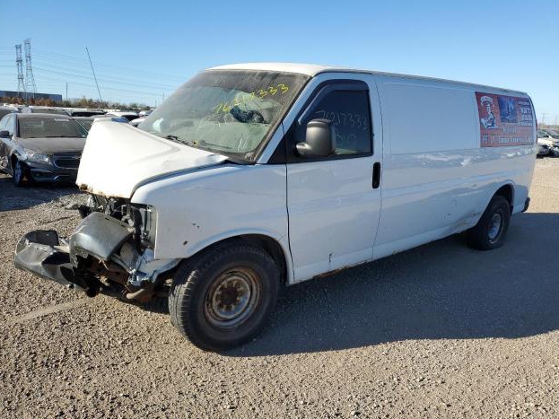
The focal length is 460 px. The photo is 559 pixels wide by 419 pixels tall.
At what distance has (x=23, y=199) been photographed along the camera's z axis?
8.58 metres

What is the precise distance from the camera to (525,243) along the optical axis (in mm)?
7106

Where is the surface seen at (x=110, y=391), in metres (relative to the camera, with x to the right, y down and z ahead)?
(-1.11, 1.19, 3.00)

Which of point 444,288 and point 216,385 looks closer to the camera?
point 216,385

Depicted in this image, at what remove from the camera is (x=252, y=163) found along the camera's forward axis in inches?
138

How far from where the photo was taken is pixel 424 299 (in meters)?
4.76

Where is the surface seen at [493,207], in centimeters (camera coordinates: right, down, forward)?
(299, -2, 641)

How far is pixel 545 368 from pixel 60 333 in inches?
151

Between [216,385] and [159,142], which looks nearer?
[216,385]

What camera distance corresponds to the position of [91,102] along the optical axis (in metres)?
59.9

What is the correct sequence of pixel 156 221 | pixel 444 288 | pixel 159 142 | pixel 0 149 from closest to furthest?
pixel 156 221 < pixel 159 142 < pixel 444 288 < pixel 0 149

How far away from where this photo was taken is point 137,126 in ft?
14.6

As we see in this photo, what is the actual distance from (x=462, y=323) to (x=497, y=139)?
9.91 feet

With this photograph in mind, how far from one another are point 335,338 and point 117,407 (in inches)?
70.8

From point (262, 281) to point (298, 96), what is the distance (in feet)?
5.02

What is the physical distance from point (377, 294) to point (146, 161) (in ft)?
9.08

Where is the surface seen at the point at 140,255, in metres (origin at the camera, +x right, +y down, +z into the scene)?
(-0.99, 0.33, 3.26)

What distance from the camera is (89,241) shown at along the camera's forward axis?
3.31 m

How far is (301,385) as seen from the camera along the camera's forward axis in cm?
321

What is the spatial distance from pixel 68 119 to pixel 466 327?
1092 centimetres

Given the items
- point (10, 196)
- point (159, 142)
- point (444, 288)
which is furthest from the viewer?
point (10, 196)

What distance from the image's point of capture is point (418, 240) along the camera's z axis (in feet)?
16.9
